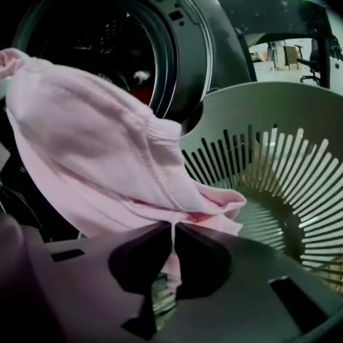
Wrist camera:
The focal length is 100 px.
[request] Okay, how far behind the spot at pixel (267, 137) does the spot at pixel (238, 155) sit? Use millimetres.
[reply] 50
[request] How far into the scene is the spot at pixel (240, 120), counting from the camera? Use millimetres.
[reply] 124
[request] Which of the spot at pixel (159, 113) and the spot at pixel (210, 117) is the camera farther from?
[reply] spot at pixel (159, 113)
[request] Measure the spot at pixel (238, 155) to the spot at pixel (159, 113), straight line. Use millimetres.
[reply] 182
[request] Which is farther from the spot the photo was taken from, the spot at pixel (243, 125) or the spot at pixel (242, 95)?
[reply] spot at pixel (243, 125)
